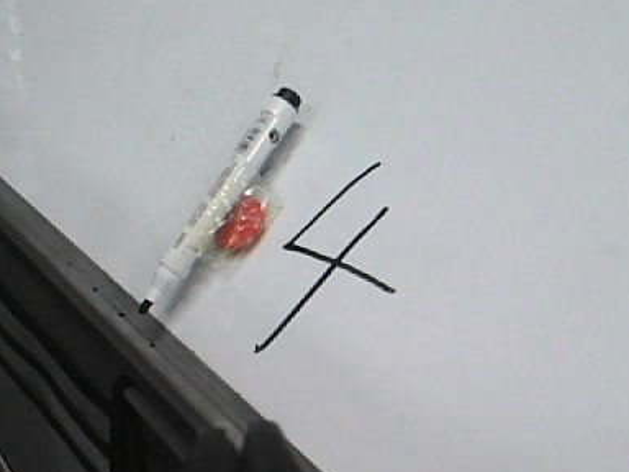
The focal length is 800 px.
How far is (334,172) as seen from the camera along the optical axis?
38.2 centimetres

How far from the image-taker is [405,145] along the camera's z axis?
36.9 cm

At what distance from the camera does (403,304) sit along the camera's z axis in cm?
32.9

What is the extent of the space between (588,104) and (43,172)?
1.095 feet

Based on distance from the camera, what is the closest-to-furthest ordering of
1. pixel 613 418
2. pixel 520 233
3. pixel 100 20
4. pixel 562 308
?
pixel 613 418, pixel 562 308, pixel 520 233, pixel 100 20

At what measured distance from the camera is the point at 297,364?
341 mm

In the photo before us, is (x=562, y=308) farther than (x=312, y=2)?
No

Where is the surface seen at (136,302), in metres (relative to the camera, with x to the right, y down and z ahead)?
(-0.092, 0.034, 0.408)

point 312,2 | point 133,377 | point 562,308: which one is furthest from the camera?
point 312,2

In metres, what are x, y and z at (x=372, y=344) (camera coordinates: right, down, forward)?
(0.023, 0.044, 0.327)

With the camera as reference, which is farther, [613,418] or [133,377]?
[133,377]

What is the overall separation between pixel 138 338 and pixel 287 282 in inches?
3.30

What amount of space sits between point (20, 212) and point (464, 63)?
0.287 metres

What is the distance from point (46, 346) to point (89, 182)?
0.130 metres

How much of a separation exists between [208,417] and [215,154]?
0.152 meters

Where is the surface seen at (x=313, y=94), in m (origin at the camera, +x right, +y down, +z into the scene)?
(-0.001, -0.072, 0.415)

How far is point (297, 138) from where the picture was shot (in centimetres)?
40.6

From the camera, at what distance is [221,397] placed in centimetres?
34.9

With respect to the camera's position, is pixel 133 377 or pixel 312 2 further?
pixel 312 2

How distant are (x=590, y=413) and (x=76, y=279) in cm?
27.7

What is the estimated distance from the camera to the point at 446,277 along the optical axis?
326 mm

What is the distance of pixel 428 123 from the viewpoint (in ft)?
1.208

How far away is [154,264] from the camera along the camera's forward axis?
41.4 cm
